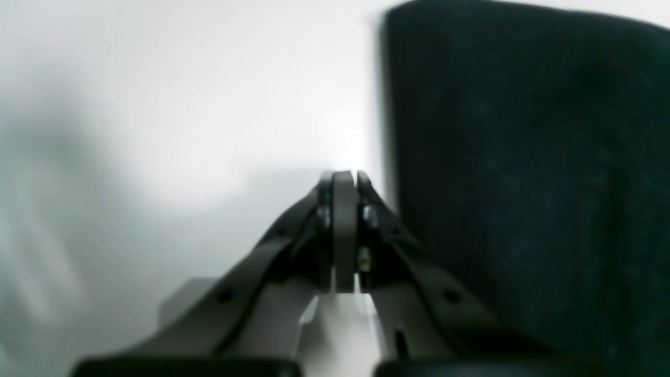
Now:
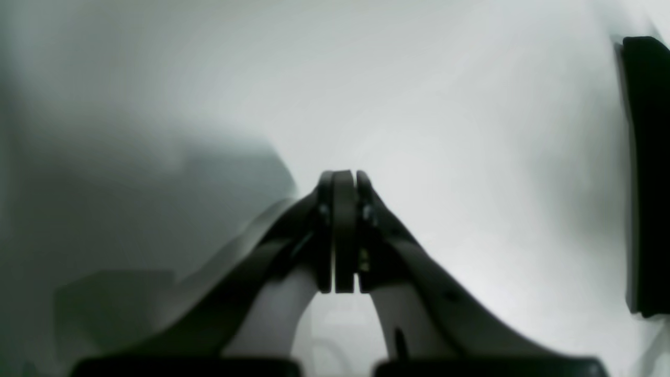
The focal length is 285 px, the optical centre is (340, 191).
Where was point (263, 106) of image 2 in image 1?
out of view
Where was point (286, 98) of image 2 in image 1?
out of view
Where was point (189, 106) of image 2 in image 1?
out of view
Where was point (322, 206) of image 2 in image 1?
on the gripper
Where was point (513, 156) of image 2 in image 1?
hidden
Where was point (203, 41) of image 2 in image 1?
out of view
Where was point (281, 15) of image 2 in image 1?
out of view
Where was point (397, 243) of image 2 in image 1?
on the gripper
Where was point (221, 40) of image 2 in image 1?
out of view
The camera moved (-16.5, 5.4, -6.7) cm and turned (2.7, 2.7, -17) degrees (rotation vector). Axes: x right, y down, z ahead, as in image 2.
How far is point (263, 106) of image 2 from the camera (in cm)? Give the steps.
Same point in image 1: out of view, so can't triangulate
Estimated depth ≈ 15.6 cm
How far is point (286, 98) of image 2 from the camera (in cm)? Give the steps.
Same point in image 1: out of view, so can't triangulate
Estimated depth ≈ 15.9 cm
